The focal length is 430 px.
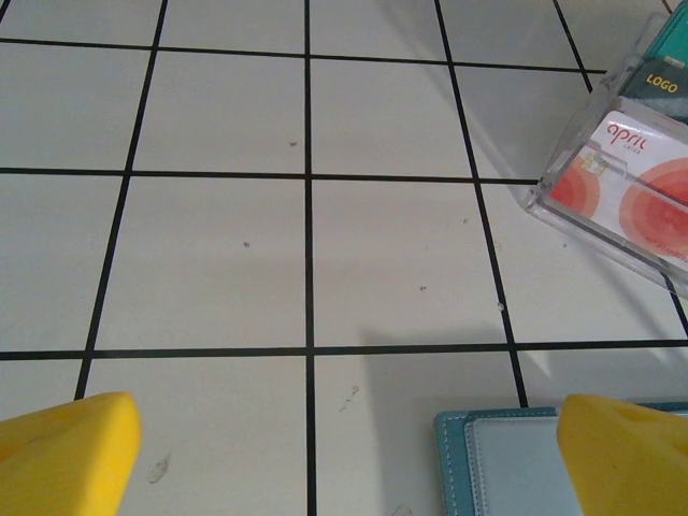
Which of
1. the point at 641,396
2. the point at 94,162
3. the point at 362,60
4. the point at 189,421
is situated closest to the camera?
the point at 189,421

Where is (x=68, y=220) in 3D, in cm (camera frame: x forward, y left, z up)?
(21.7, 14.1, 2.0)

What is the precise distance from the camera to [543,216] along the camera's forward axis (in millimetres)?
244

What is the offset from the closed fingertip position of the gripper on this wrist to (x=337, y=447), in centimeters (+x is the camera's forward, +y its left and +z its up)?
(8.9, 0.4, -4.7)

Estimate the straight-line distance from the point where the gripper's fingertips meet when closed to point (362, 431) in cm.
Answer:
10.2

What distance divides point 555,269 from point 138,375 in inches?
8.54

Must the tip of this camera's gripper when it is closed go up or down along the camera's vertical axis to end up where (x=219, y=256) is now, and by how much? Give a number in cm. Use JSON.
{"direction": "up", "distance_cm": 3.6}

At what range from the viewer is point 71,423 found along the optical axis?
0.248 feet

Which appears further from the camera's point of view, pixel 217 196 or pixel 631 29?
pixel 631 29

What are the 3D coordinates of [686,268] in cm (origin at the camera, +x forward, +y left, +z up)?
(22.8, -18.7, -0.4)

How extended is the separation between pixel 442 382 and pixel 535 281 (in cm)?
7.8

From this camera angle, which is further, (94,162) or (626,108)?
(94,162)

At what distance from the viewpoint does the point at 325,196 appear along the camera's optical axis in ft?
0.782

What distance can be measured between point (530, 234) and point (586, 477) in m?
0.176

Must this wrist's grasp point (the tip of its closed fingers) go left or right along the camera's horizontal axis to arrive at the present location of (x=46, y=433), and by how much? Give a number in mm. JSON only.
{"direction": "left", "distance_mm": 52}

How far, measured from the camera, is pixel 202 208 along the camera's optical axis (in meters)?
0.228

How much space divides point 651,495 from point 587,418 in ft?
0.059

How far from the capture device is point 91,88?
25.6cm

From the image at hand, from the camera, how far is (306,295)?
0.212 meters

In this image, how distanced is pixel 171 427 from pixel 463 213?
7.21 inches

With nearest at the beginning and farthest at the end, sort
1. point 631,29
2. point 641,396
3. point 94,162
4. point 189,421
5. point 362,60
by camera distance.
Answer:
point 189,421 < point 641,396 < point 94,162 < point 362,60 < point 631,29

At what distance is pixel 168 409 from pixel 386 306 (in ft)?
0.361

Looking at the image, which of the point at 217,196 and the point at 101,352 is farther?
the point at 217,196

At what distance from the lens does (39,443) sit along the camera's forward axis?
6.8 cm

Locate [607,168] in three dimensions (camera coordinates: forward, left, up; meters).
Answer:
(0.220, -0.139, 0.048)

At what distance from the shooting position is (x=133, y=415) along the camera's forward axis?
9.3 cm

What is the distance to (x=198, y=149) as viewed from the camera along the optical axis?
0.244 meters
